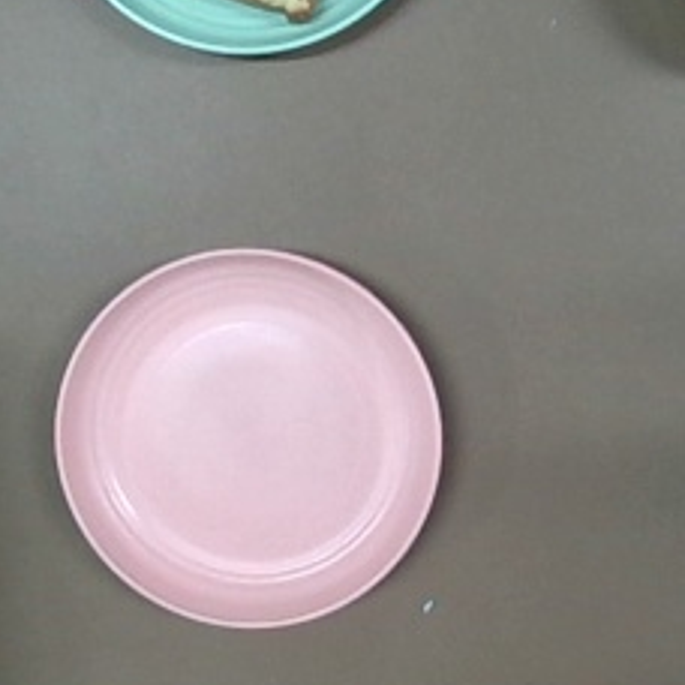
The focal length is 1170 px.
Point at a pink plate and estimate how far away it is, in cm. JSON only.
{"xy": [244, 437], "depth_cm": 61.5}
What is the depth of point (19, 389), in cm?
62.2
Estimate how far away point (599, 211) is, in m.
0.593
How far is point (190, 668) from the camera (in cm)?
63.8
